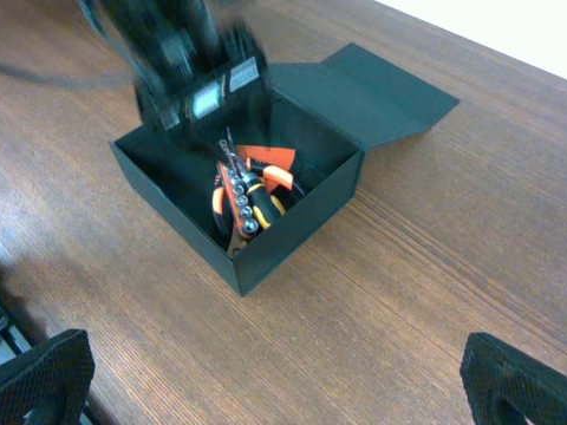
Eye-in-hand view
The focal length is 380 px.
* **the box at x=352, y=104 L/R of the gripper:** right
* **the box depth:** 48.9 centimetres
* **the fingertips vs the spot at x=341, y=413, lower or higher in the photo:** higher
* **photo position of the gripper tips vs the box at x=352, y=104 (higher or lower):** lower
